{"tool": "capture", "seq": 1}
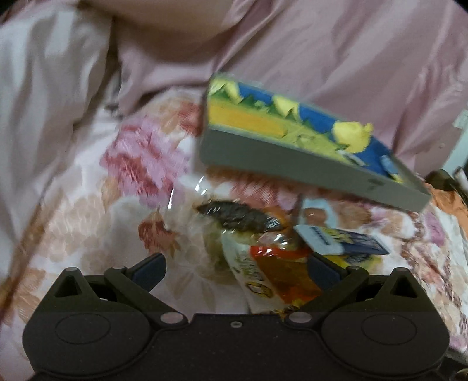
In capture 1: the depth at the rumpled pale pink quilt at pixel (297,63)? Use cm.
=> around 41.5 centimeters
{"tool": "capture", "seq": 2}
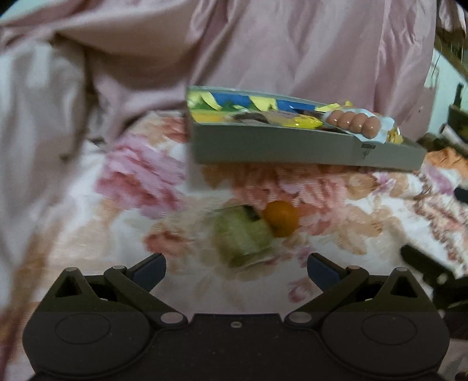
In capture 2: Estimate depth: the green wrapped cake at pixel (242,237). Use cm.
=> around 18.2 centimeters
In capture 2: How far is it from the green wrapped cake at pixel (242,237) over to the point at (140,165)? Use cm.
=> around 12.9 centimeters
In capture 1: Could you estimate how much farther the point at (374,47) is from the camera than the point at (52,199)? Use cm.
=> around 17.7 centimeters
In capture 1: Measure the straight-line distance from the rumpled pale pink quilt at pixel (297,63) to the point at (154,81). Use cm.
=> around 32.8 centimeters
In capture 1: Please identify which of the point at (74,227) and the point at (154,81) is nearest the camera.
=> the point at (74,227)
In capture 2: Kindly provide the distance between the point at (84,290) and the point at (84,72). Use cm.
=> around 28.4 centimeters
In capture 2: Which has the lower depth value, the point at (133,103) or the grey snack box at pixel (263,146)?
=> the grey snack box at pixel (263,146)
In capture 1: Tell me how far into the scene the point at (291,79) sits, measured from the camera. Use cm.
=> around 43.6 centimeters
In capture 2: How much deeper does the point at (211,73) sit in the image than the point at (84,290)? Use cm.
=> around 36.7 centimeters
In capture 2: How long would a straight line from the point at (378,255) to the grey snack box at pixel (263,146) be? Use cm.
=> around 17.6 centimeters
